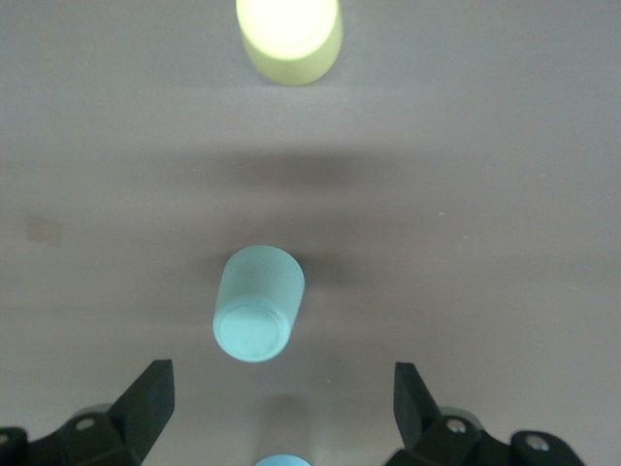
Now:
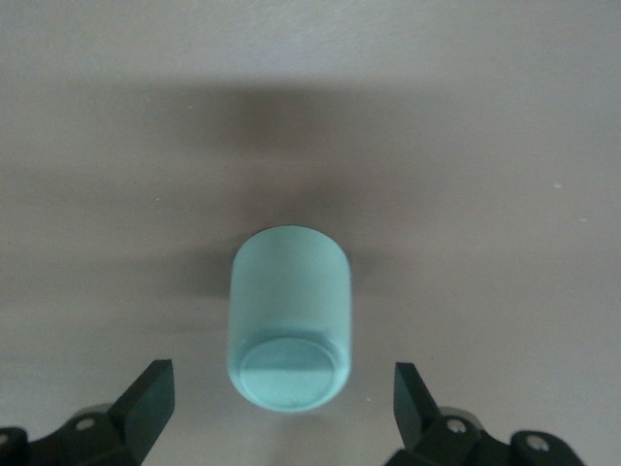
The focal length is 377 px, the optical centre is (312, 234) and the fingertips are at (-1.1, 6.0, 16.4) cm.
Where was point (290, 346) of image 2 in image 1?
[251, 312]
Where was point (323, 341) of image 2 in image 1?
[274, 312]
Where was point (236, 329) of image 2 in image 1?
[219, 305]
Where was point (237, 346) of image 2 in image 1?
[218, 313]
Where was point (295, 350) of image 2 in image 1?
[254, 315]
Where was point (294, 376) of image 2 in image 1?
[254, 333]
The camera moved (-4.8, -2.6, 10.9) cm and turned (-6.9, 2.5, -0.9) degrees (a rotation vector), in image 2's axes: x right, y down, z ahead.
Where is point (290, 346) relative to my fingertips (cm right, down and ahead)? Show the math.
Same point in image 1: (251, 312)
Lens distortion: small
Corrected for the turn = (251, 312) rotated by (6.9, -2.5, 0.9) degrees = (234, 265)
Disparity in y = 265 − 346 = -81 px
Pixels from centre = 265 − 234 = 31 px
Depth = (focal length × move down − pixels from centre × move ahead) ÷ disparity = (377 × (-2.6) − 31 × 10.9) ÷ (-81) = (-980.2 − 337.9) ÷ (-81) = -1318.1 ÷ (-81) = 16.3 cm
Right of the camera = (x − centre x) × depth ÷ focal length = (290 − 312) × 16.3 ÷ 377 = -1.0 cm
Down from the camera = (y − centre y) × depth ÷ focal length = (346 − 234) × 16.3 ÷ 377 = 4.8 cm
Offset = (right, down, depth) − fingertips = (-1.0, 4.8, 16.3) − (-1.1, 6.0, 16.4) = (0.1, -1.2, -0.1) cm
Between the fingers? maybe
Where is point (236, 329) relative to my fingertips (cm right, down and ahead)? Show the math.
Same point in image 1: (219, 305)
Lens distortion: small
Corrected for the turn = (219, 305) rotated by (6.9, -2.5, 0.9) degrees = (202, 258)
Disparity in y = 258 − 329 = -71 px
Pixels from centre = 258 − 234 = 24 px
Depth = (focal length × move down − pixels from centre × move ahead) ÷ disparity = (377 × (-2.6) − 24 × 10.9) ÷ (-71) = (-980.2 − 261.6) ÷ (-71) = -1241.8 ÷ (-71) = 17.5 cm
Right of the camera = (x − centre x) × depth ÷ focal length = (236 − 312) × 17.5 ÷ 377 = -3.5 cm
Down from the camera = (y − centre y) × depth ÷ focal length = (329 − 234) × 17.5 ÷ 377 = 4.4 cm
Offset = (right, down, depth) − fingertips = (-3.5, 4.4, 17.5) − (-1.1, 6.0, 16.4) = (-2.4, -1.6, 1.1) cm
Between the fingers? maybe
